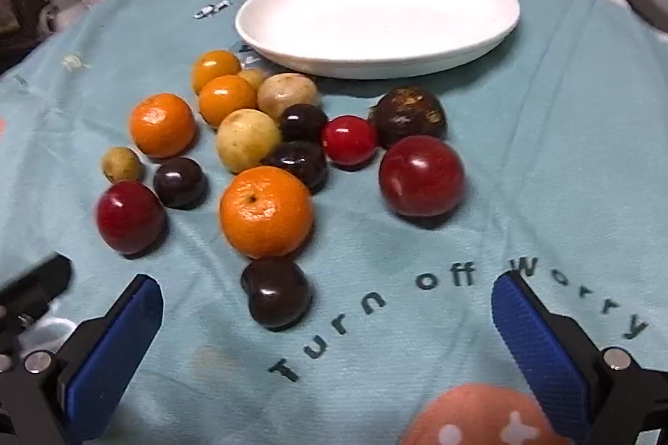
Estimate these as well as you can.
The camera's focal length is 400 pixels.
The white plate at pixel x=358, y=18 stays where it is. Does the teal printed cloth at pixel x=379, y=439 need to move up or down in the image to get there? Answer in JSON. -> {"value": "up"}
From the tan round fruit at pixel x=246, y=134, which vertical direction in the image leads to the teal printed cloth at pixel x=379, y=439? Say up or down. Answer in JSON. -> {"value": "down"}
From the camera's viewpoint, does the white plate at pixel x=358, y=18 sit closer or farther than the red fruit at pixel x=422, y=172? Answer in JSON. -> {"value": "farther"}
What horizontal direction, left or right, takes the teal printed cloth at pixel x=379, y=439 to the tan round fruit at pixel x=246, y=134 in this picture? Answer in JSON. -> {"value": "left"}
